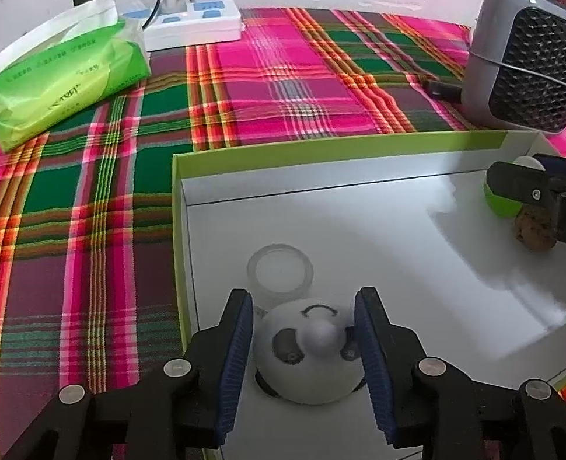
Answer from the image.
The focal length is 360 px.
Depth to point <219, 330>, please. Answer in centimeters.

That's 9.6 cm.

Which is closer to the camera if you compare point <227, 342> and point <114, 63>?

Point <227, 342> is closer.

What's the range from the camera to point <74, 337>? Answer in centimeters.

About 13.6 cm.

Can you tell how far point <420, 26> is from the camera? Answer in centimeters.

42.1 cm or so.

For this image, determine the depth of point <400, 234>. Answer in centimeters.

18.1 cm from the camera.

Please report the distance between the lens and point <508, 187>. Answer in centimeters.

That's 16.1 cm.

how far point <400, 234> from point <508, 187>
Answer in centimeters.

It comes to 6.5 cm.

